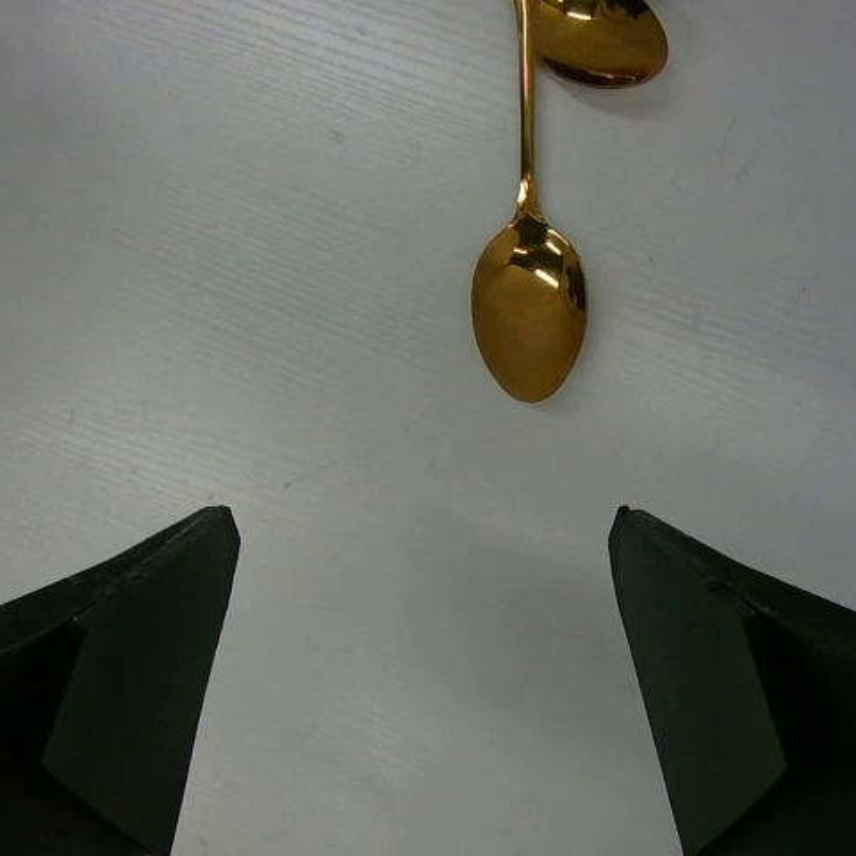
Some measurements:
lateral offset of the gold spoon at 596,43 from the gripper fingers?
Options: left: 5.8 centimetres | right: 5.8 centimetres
right: 5.8 centimetres

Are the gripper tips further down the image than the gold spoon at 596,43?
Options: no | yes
yes

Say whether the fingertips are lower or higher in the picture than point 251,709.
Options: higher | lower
higher

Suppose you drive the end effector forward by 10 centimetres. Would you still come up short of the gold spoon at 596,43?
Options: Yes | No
Yes

